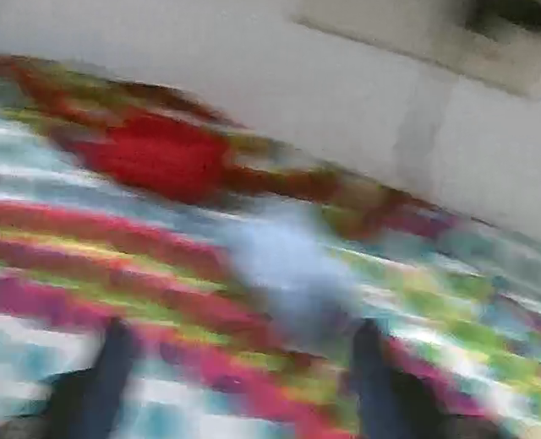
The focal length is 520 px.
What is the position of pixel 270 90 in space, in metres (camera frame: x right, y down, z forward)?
(0.001, -0.093, 0.369)

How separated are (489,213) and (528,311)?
3.26 inches

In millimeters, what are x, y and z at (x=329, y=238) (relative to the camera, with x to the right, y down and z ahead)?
(42, 14, 366)

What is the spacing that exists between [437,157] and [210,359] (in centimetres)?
21.6

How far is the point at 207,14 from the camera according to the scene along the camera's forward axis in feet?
1.131

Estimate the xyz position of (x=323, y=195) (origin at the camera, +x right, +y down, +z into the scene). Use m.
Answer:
(0.039, -0.018, 0.383)

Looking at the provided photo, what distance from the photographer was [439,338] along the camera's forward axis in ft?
1.036

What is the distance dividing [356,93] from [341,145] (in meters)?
0.044

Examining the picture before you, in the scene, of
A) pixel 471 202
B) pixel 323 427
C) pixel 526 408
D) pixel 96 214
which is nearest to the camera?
pixel 323 427

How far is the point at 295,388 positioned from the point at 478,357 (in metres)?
0.125

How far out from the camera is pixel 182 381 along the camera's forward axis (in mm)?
260

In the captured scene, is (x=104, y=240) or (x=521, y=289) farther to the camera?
(x=521, y=289)

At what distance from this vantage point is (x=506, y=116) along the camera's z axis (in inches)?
13.03

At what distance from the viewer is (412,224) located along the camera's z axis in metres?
0.381

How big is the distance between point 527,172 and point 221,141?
227 mm

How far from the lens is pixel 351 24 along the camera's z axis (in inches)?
12.61

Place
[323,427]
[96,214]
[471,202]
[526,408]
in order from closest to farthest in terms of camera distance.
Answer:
1. [323,427]
2. [526,408]
3. [96,214]
4. [471,202]

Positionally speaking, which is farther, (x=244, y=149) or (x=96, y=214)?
(x=244, y=149)

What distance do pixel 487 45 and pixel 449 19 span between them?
30mm

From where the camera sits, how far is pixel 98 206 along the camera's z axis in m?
0.345

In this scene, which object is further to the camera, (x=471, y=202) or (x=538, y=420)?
(x=471, y=202)

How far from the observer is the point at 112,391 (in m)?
0.093

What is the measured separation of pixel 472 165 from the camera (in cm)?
36.2
